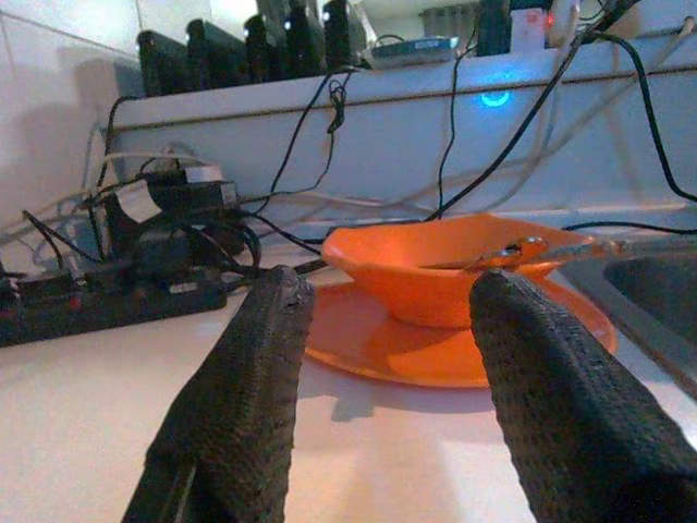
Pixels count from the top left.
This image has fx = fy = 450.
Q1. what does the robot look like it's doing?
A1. probably reaching for the dishes

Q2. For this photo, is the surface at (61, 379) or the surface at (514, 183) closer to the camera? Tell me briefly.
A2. The surface at (61, 379) is nearer the lens.

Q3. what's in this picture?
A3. a gripper's two dark textured fingers are in front of an orange bowl on an orange plate on a white counter, with a black power strip, lots of cables and a row of black boxes behind.

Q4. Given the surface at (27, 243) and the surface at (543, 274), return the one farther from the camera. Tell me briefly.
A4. The surface at (27, 243) is deeper.

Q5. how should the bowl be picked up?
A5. gently by the rim, keeping it level

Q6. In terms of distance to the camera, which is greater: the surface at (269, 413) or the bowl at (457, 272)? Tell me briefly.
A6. The bowl at (457, 272) is further away.

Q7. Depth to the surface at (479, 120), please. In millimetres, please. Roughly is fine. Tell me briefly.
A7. I'd say 560 millimeters.

